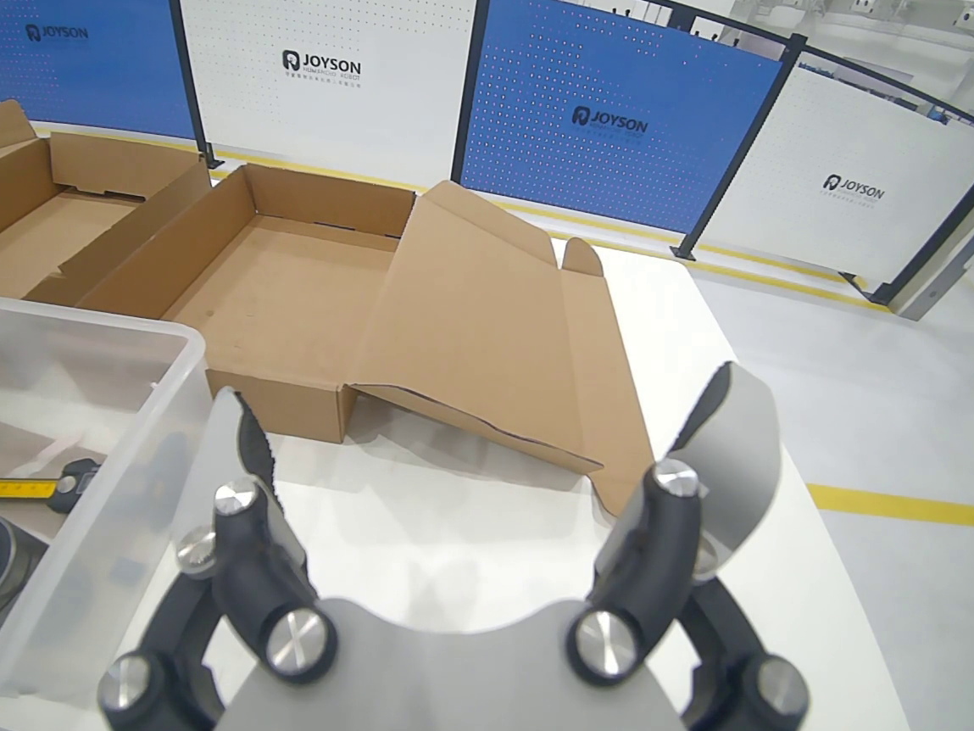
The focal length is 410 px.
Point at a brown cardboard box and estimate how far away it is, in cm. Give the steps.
Position in the image: (463, 322)
Endpoints: (134, 252), (629, 371)
Span in pixels = sqrt((629 - 134)**2 + (371 - 252)**2) = 509 px
Actual span ~ 48.2 cm
Distance = focal length * actual span / span in pixels = 410 * 48.2 / 509 = 38.8 cm
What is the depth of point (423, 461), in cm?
31.8
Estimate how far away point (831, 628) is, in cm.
27.3
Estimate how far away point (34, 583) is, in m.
0.145
